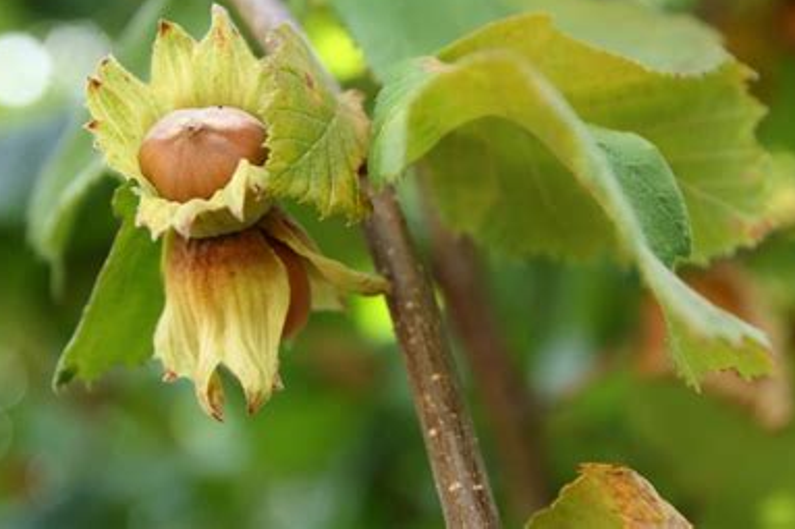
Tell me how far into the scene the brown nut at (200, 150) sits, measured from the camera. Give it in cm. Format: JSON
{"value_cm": 29.9}
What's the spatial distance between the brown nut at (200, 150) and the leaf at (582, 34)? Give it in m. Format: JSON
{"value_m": 0.113}
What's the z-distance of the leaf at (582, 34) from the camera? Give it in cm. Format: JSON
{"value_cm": 39.8}
